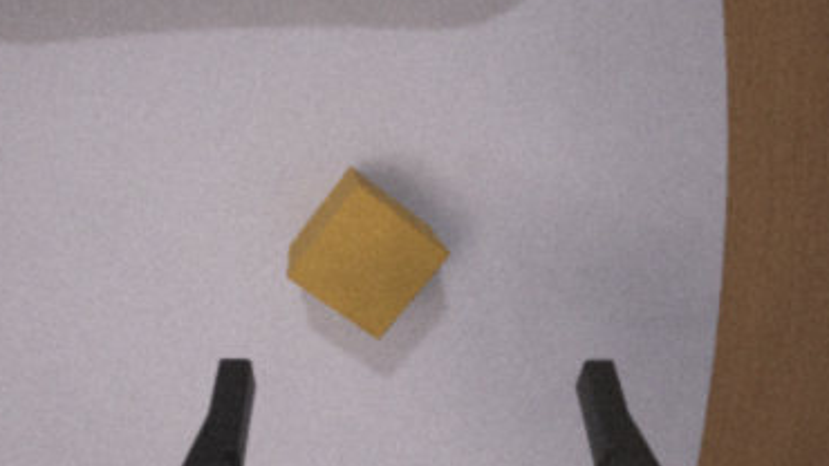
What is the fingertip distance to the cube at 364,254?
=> 101 millimeters
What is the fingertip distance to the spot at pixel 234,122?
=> 159 millimeters
